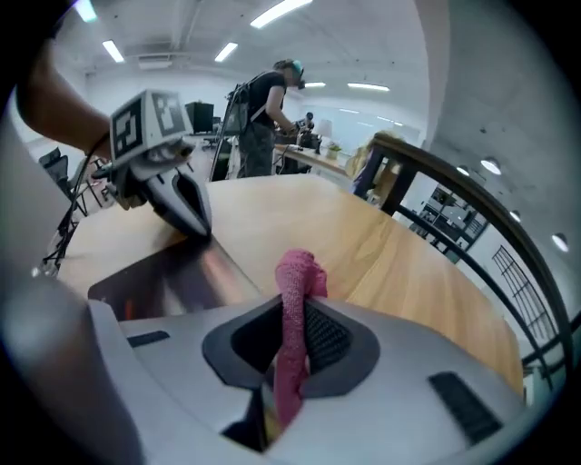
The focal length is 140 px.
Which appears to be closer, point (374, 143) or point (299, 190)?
point (299, 190)

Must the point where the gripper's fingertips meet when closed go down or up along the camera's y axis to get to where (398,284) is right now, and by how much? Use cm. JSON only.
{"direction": "down", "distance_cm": 4.3}

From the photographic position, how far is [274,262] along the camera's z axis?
179 millimetres

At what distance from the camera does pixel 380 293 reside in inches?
6.67

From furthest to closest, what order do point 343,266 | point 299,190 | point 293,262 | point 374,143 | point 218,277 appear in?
point 374,143, point 299,190, point 343,266, point 218,277, point 293,262

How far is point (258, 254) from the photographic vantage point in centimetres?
18.4

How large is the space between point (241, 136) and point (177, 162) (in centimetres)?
93.0

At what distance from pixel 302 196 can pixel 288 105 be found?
604.8 cm

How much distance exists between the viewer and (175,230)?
0.584 feet

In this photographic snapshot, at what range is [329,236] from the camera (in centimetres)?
25.2

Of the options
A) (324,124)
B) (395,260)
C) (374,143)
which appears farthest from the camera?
(324,124)

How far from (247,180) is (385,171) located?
1.924 feet

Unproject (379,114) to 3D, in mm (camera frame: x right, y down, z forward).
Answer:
(2627, -3482, 3067)

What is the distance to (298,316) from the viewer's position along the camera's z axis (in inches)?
3.32

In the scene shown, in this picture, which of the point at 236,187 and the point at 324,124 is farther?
the point at 324,124

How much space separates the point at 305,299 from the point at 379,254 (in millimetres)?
216

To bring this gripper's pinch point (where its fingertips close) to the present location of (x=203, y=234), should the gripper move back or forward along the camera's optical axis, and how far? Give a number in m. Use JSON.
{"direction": "forward", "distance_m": 0.063}

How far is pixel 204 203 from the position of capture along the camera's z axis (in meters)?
0.175

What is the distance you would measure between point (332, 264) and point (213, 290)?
162 mm

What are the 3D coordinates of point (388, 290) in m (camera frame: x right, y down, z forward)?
(0.145, 0.096, 0.177)

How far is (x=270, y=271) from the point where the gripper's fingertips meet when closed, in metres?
0.066

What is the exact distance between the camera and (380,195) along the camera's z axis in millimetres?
612

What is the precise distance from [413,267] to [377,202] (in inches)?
19.41

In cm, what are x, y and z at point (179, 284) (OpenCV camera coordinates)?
(-12.9, 6.4, 12.0)

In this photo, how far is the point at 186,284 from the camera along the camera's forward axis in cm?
12.3

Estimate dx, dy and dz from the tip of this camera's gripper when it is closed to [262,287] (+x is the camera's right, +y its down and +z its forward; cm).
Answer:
(-2.9, 1.5, 4.1)
